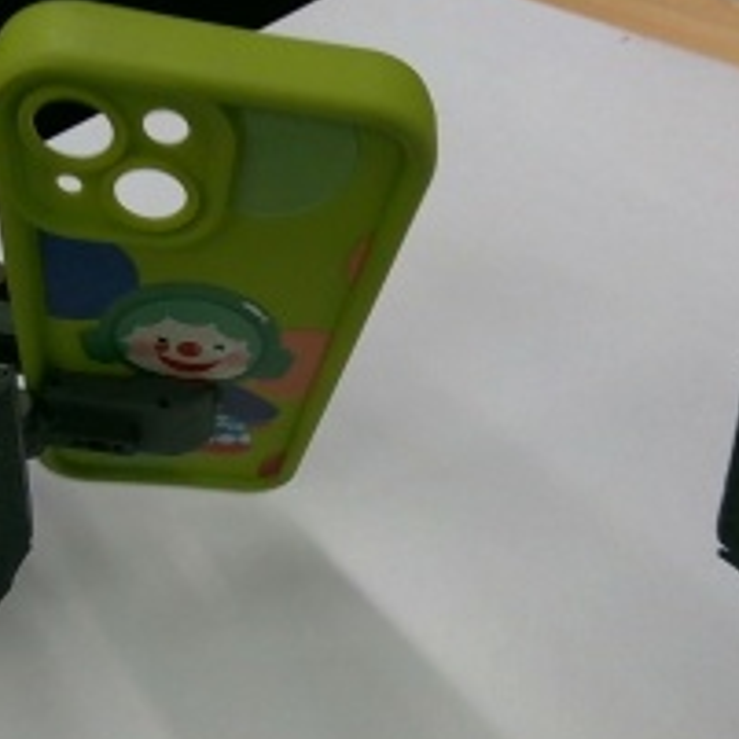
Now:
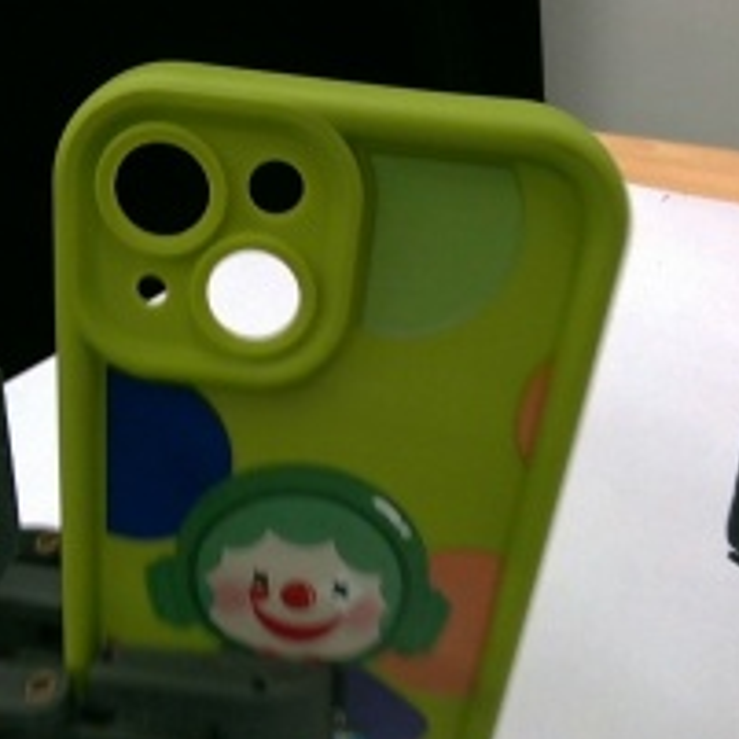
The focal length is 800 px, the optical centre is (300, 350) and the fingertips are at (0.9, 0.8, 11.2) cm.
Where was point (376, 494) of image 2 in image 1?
[245, 300]
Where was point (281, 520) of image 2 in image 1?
[176, 311]
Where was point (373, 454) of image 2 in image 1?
[242, 279]
